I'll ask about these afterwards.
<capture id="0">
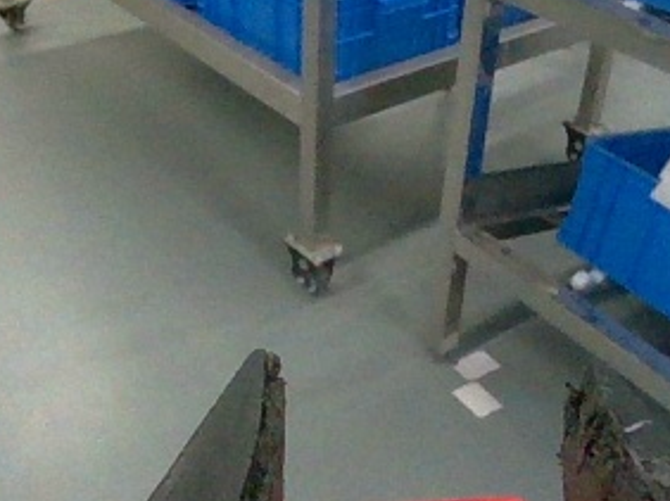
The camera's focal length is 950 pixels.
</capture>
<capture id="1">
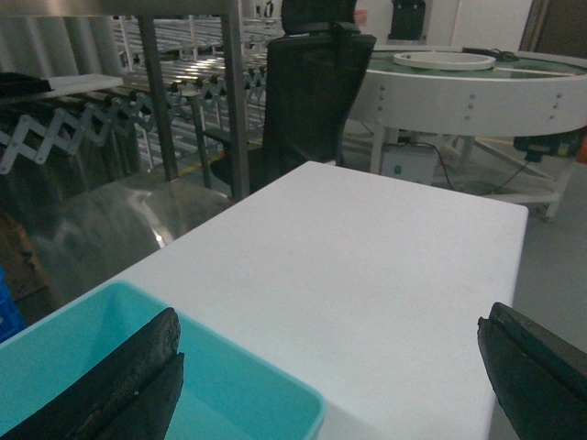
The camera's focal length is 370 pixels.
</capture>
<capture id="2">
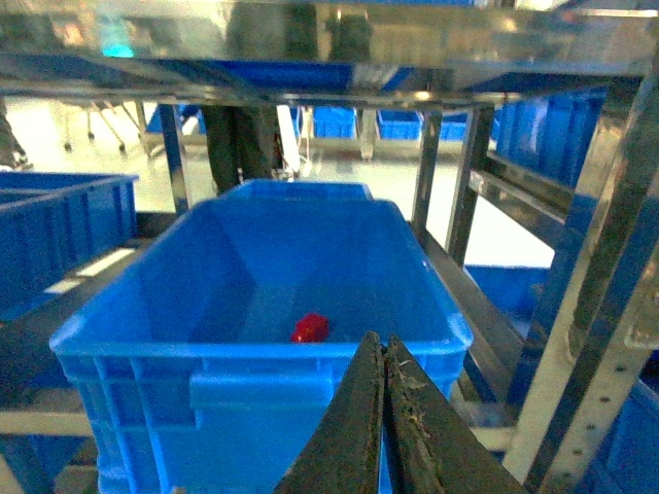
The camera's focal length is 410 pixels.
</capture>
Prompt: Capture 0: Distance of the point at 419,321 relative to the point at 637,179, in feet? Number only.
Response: 1.7

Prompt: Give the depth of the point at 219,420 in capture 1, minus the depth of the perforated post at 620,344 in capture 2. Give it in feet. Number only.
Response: -0.4

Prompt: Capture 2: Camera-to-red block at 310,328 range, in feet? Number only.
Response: 1.9

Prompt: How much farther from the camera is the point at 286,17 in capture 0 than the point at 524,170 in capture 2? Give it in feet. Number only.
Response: 2.4

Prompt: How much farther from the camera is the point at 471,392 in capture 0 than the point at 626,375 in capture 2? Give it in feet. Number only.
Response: 3.5

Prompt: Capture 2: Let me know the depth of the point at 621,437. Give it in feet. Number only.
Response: 1.9

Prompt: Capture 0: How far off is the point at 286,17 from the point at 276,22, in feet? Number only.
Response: 0.1

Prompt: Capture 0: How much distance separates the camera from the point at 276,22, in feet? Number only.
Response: 5.2

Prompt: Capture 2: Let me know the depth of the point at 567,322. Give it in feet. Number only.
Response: 1.3

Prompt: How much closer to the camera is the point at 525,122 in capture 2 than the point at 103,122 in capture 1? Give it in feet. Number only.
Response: 1.6

